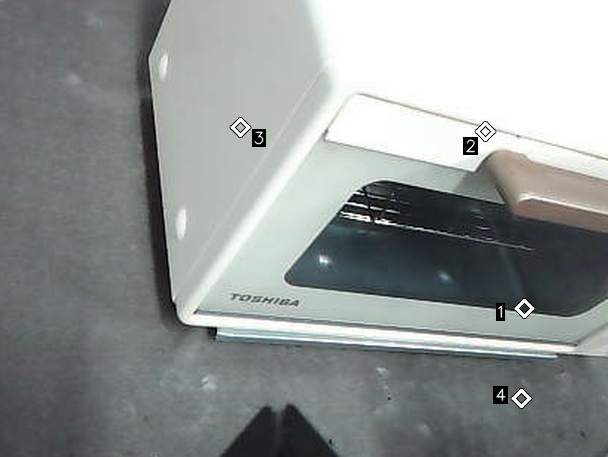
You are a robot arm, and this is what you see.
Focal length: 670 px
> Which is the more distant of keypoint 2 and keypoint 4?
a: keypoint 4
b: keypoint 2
a
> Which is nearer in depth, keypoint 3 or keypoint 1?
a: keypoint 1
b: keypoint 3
b
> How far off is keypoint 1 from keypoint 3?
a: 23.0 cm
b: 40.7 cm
a
